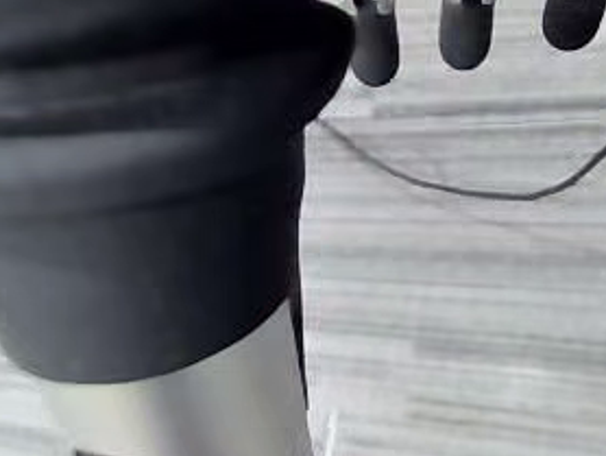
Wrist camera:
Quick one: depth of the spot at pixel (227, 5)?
54 millimeters

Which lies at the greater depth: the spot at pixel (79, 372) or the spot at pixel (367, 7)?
The spot at pixel (367, 7)

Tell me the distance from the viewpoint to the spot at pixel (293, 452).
84 millimeters

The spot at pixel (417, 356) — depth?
670 millimeters

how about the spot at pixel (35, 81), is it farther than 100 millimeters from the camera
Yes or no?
No

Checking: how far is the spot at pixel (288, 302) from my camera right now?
79 millimeters

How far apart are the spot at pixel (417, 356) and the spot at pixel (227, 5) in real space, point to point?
645 millimeters

